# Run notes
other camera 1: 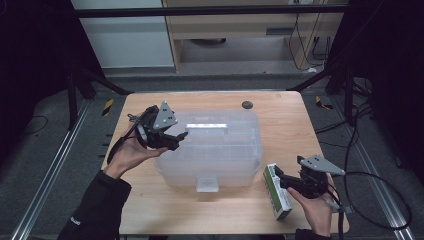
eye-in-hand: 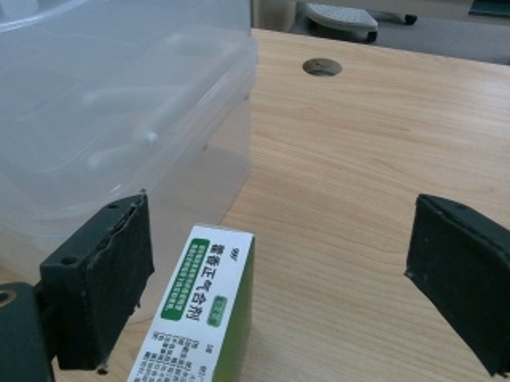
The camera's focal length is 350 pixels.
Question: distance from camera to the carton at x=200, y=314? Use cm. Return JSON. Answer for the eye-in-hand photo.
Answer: {"estimate_cm": 12.3}

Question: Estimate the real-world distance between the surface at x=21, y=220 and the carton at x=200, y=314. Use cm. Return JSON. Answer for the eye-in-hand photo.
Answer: {"estimate_cm": 8.0}

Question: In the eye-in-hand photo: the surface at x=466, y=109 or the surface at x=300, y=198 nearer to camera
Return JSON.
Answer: {"estimate": "surface at x=300, y=198"}

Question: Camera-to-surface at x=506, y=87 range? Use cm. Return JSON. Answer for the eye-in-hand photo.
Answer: {"estimate_cm": 40.2}

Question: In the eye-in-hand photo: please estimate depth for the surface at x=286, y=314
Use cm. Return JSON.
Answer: {"estimate_cm": 21.9}

